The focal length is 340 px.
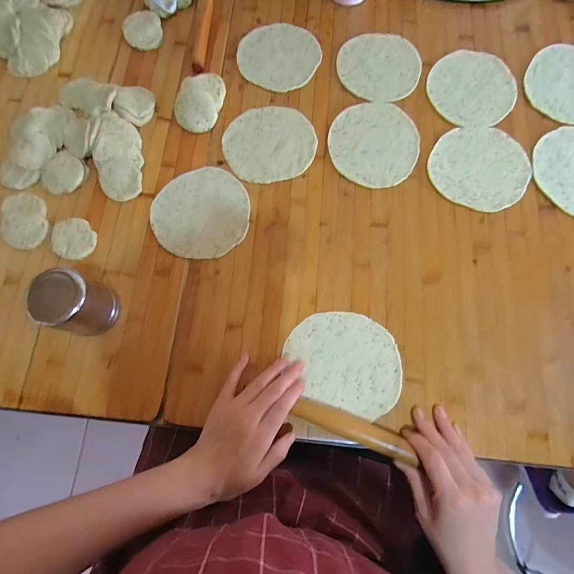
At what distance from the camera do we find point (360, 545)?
0.336 meters

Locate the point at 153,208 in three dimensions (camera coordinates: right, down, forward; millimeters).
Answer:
(-187, -109, 475)

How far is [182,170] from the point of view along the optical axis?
1.634 ft

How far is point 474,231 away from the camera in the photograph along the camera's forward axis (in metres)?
0.447

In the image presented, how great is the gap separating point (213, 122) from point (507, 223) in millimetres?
438

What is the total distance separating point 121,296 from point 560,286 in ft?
1.834

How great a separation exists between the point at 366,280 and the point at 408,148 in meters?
0.207

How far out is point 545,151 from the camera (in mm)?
475

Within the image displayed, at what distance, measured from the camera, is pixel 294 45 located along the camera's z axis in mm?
546

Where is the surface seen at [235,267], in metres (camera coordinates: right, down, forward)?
(-0.069, -0.026, 0.449)

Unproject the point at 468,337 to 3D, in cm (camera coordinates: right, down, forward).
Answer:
(21.9, 6.1, 40.8)

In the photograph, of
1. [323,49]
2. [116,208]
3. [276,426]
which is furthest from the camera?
[323,49]

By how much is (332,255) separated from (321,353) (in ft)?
0.420

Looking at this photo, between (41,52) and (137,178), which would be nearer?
(137,178)

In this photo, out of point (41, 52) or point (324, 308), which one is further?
point (41, 52)

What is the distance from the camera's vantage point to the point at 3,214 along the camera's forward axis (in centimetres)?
46.8

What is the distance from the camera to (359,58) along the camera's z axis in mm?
530

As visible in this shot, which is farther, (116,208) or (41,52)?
(41,52)

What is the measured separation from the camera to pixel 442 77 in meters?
0.517

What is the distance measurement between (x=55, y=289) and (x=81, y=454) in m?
0.906

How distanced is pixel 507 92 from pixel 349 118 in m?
0.238

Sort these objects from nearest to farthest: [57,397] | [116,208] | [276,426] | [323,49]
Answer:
[276,426] < [57,397] < [116,208] < [323,49]

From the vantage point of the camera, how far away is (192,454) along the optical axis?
35.0cm
